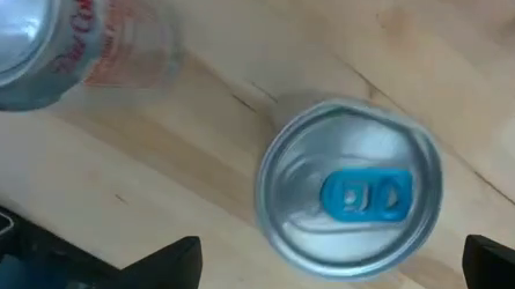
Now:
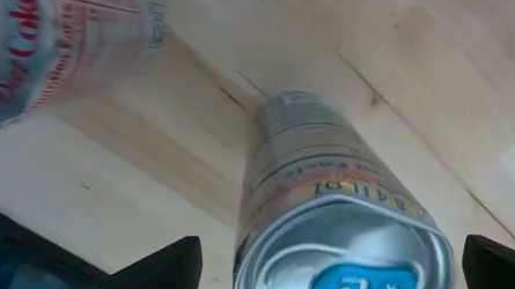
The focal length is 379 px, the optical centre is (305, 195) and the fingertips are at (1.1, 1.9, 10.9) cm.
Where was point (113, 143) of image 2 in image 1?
[144, 155]
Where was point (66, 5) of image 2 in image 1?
out of view
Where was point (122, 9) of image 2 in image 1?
[147, 16]
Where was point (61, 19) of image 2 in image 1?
[109, 7]
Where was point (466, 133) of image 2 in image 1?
[463, 118]
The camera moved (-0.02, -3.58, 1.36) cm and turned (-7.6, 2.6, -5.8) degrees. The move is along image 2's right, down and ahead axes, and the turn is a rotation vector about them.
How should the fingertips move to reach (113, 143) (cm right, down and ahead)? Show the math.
Match in image 1: (144, 155)
Lens distortion: small
Corrected for the turn = (144, 155) rotated by (7.6, -2.6, 5.8) degrees = (126, 84)
Parallax in y = 84 - 143 = -59 px
Pixels from centre = 84 - 195 = -111 px
Depth = (focal length * move down - pixels from centre * move ahead) / parallax = (379 * (-3.58) - (-111) * 1.36) / (-59) = (-1356.82 - (-150.96)) / (-59) = -1205.86 / (-59) = 20.4 cm
Right of the camera = (x - centre x) * depth / focal length = (113 - 305) * 20.4 / 379 = -10.3 cm
Down from the camera = (y - centre y) * depth / focal length = (143 - 195) * 20.4 / 379 = -2.8 cm
Offset = (right, down, depth) - fingertips = (-10.3, -2.8, 20.4) - (1.1, 1.9, 10.9) = (-11.4, -4.7, 9.5) cm
Is that point where the fingertips would close? no
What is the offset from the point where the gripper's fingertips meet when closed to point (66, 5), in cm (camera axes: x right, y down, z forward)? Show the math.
Match in image 1: out of view, so can't triangulate
Depth: about 9.1 cm
Right of the camera = (x - centre x) * depth / focal length = (66 - 305) * 9.1 / 379 = -5.7 cm
Down from the camera = (y - centre y) * depth / focal length = (5 - 195) * 9.1 / 379 = -4.6 cm
Offset = (right, down, depth) - fingertips = (-5.7, -4.6, 9.1) - (1.1, 1.9, 10.9) = (-6.8, -6.5, -1.8) cm
Is that point where the fingertips would close? no
